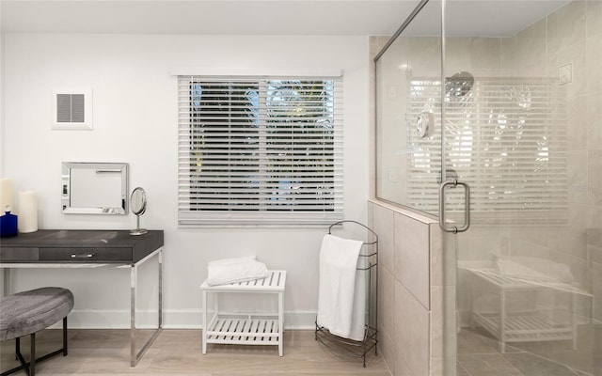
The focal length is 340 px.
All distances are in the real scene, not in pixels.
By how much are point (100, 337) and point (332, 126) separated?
8.17 ft

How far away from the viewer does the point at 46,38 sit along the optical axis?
2773mm

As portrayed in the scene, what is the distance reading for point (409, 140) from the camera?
2.03m

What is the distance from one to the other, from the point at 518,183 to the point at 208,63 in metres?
2.44

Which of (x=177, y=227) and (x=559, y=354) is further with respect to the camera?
(x=177, y=227)

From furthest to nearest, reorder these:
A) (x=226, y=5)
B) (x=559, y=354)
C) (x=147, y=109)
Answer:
(x=147, y=109) > (x=226, y=5) > (x=559, y=354)

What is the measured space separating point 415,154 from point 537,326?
3.54 feet

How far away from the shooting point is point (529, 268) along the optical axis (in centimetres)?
114

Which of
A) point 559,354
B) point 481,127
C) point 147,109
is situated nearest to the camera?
point 559,354

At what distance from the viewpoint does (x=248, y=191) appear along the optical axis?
9.16ft

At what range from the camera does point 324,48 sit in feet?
9.17

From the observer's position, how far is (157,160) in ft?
9.21

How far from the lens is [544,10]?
105cm

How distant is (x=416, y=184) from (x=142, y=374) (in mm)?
2088

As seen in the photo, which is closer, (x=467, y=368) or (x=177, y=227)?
(x=467, y=368)

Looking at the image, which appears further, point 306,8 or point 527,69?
point 306,8

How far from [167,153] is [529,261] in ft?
8.39

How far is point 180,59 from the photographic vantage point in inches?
110

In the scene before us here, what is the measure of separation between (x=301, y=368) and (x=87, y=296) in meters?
1.88

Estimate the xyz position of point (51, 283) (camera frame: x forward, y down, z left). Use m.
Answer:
(2.80, 0.79, 2.06)

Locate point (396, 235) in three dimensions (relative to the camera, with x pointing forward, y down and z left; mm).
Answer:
(2100, 294, -591)

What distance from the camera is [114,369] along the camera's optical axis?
2.23 metres

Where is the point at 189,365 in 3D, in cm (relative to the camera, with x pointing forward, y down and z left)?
(228, 119, 75)
